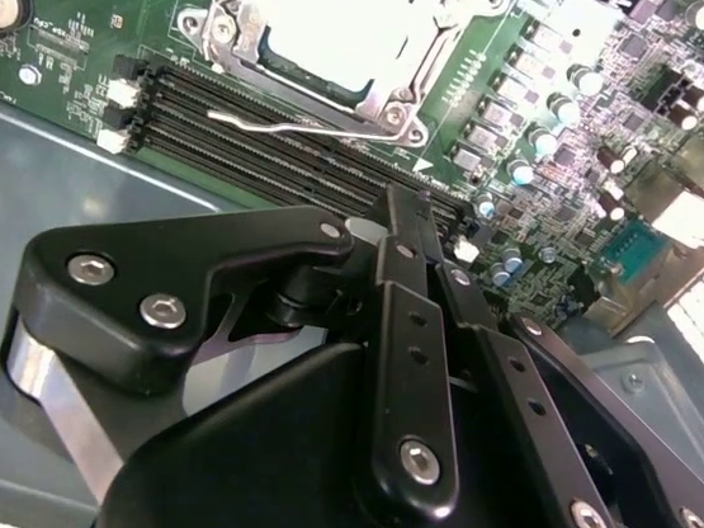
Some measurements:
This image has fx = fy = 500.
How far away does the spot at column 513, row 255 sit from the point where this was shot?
Roughly 22.4 cm from the viewpoint.
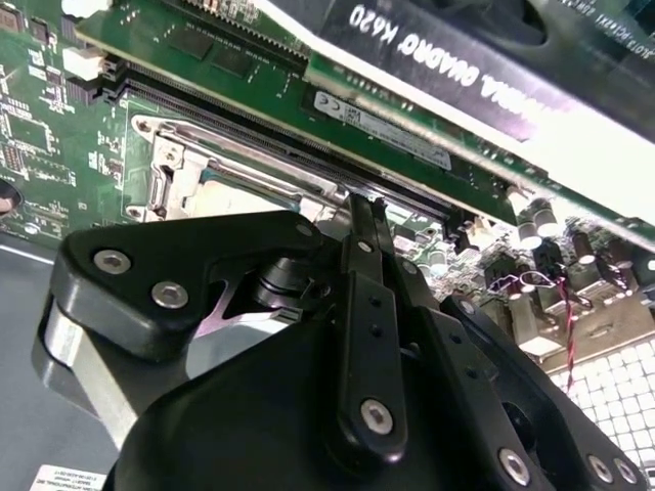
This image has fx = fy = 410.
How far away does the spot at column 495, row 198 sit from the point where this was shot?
Roughly 13.1 cm from the viewpoint.
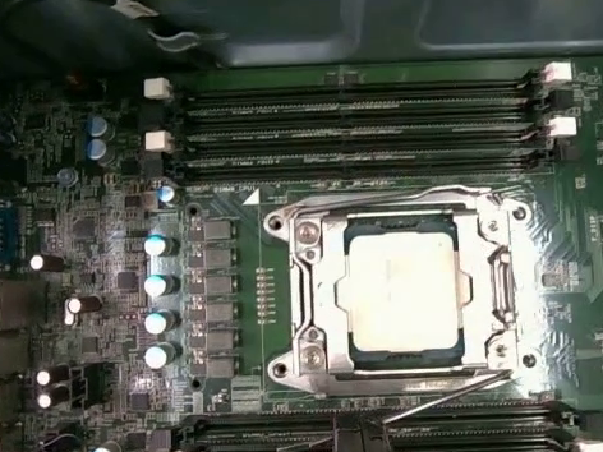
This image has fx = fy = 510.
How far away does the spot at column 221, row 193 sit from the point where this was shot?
Roughly 19.9 cm from the viewpoint.
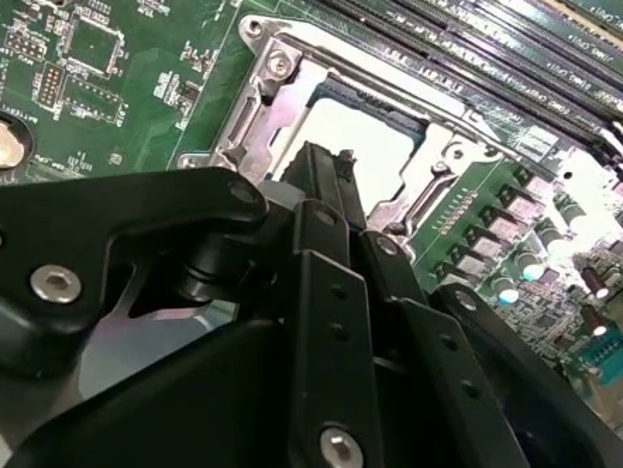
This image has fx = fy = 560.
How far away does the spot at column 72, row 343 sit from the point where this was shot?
Roughly 6.8 cm from the viewpoint.
